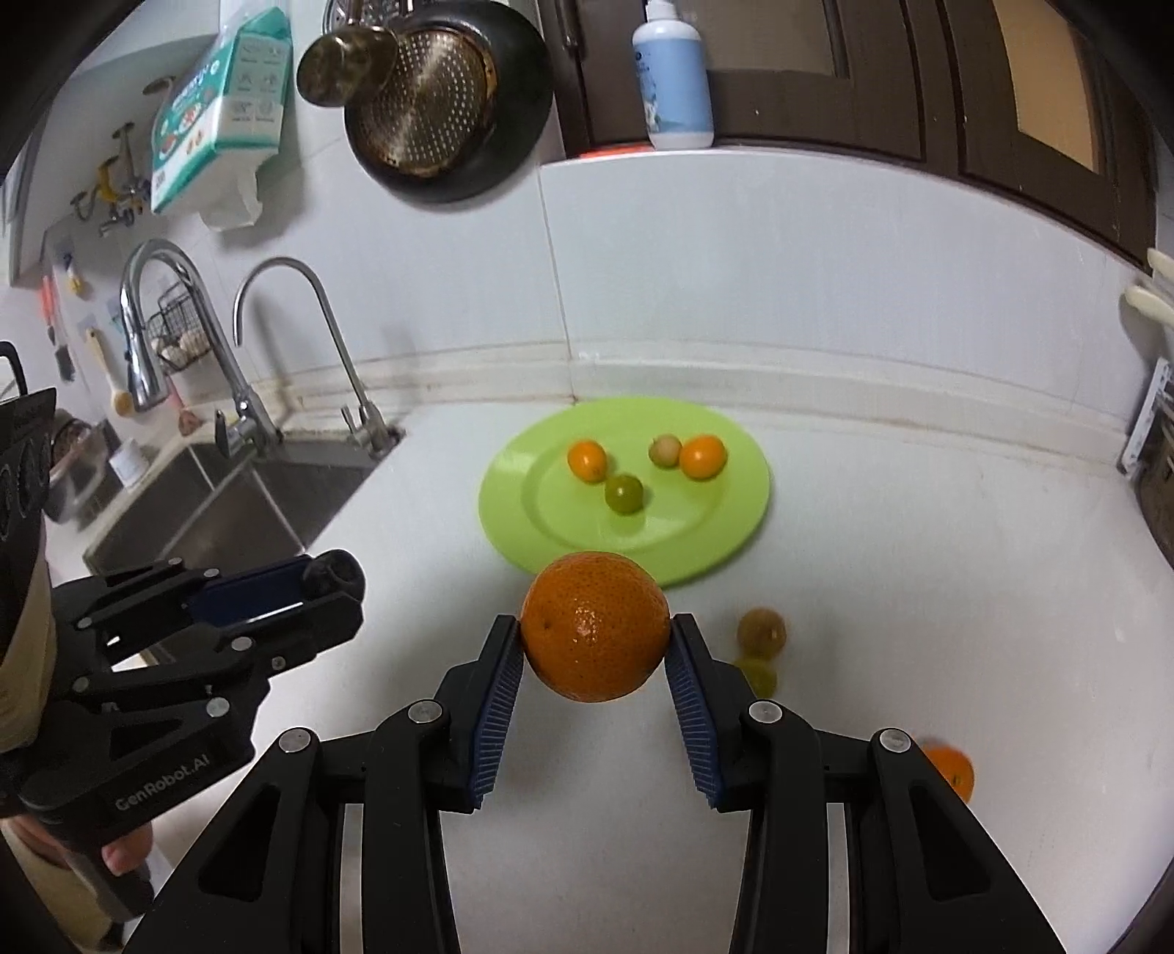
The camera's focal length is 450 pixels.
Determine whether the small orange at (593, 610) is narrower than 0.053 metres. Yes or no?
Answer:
Yes
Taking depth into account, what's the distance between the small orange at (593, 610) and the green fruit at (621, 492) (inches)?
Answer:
Best guess: 8.6 inches.
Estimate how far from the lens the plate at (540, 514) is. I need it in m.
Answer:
0.337 metres.
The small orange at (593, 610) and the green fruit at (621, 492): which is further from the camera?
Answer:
The green fruit is further.
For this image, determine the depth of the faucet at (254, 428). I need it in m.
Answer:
Somewhere near 0.534 metres.
